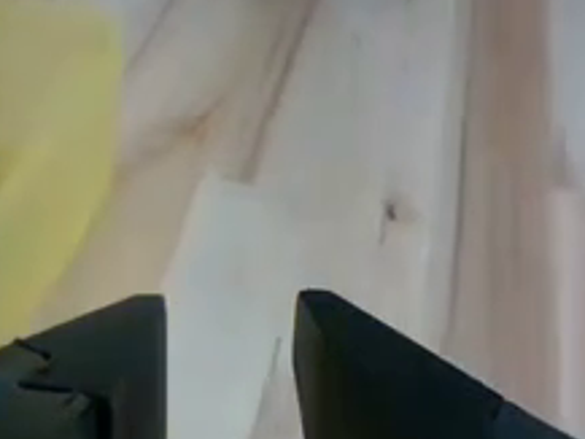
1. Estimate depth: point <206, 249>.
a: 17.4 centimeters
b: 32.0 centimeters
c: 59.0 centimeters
b
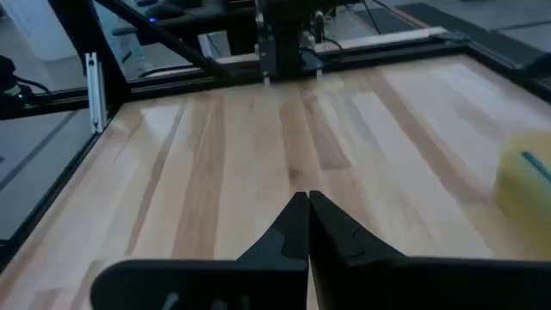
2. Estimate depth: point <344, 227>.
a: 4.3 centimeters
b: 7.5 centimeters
b
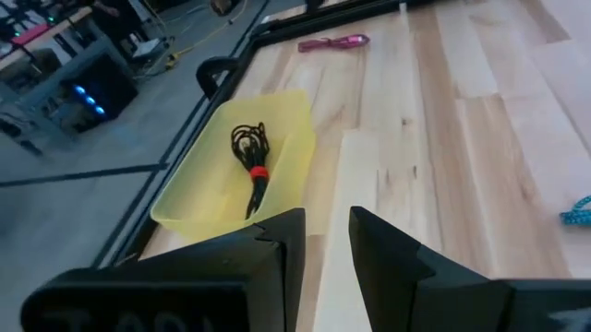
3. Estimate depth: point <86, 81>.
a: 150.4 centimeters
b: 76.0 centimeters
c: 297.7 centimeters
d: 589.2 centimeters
c
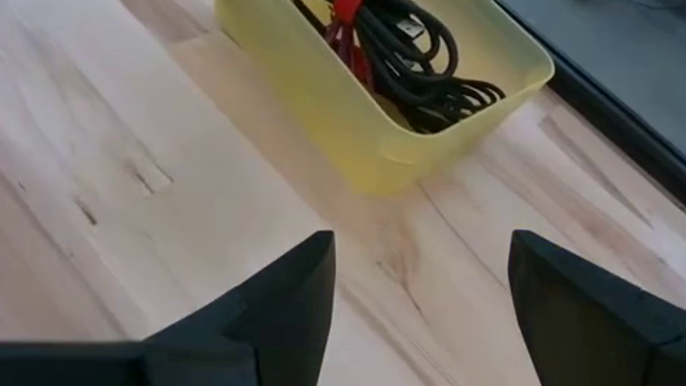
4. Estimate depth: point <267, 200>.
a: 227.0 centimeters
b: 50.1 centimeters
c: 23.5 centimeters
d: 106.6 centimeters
c
